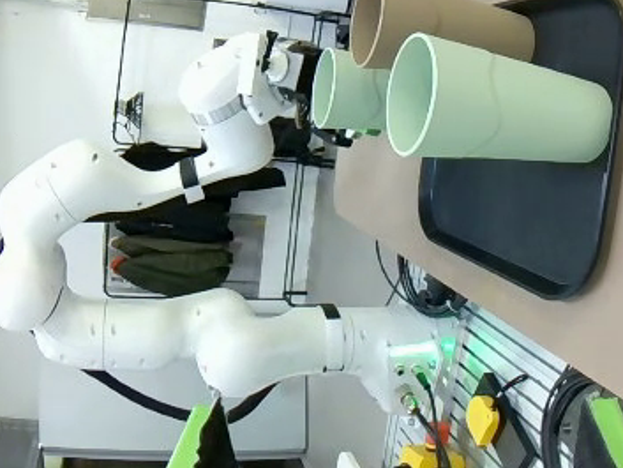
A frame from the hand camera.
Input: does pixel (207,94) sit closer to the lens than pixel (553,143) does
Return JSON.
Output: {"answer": false}
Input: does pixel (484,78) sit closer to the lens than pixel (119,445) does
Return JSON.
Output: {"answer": true}
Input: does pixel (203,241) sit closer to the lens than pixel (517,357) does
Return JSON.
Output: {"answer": false}
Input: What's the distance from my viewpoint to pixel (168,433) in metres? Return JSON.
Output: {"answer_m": 4.292}
